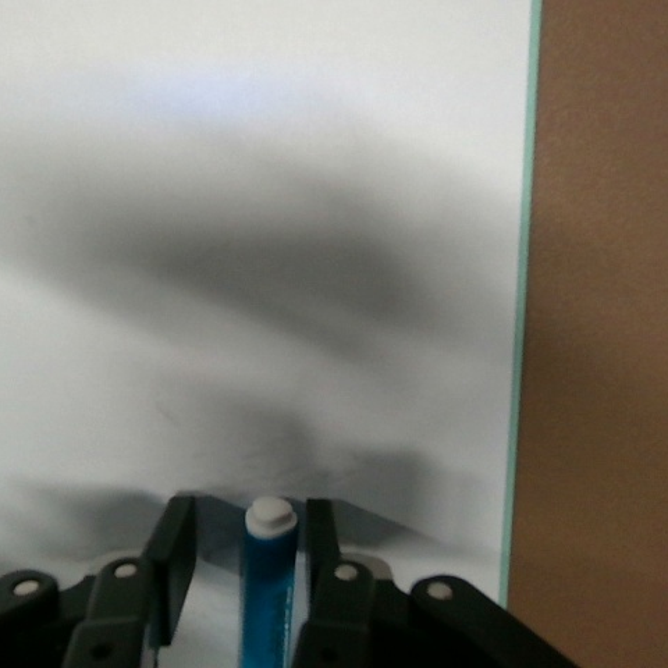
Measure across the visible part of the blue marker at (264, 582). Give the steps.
Physical span ≈ 1.5 cm
Edge pixels: (243, 581), (294, 585)
Span in pixels = √((294 − 243)² + (585 − 581)²) = 51 px
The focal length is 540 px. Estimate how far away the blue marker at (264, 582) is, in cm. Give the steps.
Depth = focal length × physical span ÷ span in pixels = 540 × 1.5 ÷ 51 = 15.9 cm
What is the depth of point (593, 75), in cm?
12.8
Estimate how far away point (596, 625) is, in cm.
17.0
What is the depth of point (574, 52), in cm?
12.6
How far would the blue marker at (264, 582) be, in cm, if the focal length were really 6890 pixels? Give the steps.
Depth = focal length × physical span ÷ span in pixels = 6890 × 1.5 ÷ 51 = 202.6 cm
